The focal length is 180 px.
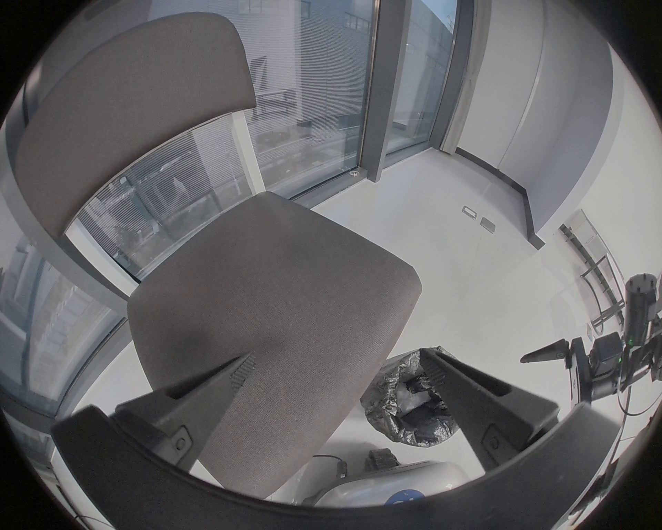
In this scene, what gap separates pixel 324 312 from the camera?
20.3cm

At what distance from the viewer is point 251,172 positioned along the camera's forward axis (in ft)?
1.076

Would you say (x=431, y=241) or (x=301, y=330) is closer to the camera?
(x=301, y=330)

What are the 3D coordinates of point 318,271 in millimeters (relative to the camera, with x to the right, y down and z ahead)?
(-16, 7, 236)

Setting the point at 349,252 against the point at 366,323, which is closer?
the point at 366,323

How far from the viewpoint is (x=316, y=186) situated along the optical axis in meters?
1.013

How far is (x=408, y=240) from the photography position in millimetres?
886

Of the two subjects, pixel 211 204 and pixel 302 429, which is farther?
pixel 211 204

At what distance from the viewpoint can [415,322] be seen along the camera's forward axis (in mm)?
646

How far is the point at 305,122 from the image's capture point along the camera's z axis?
0.702 metres

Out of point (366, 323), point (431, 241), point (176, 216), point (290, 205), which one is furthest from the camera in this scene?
point (431, 241)

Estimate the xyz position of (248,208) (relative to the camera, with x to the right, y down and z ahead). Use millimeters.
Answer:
(-157, -110, 316)

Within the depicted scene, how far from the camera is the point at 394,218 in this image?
977 millimetres

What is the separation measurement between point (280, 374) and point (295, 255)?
15.4 centimetres

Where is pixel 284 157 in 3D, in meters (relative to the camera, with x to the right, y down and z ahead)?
(-0.220, -0.517, 0.757)

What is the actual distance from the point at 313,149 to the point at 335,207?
1.130ft

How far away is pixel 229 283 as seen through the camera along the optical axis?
0.220 m

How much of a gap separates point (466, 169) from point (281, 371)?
244.1cm

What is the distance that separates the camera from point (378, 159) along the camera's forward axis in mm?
1041

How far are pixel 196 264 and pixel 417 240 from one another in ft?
3.099

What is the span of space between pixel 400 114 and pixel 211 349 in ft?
5.774

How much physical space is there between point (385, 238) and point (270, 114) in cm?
77.6

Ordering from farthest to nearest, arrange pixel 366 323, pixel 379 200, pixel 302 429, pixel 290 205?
pixel 379 200, pixel 290 205, pixel 366 323, pixel 302 429
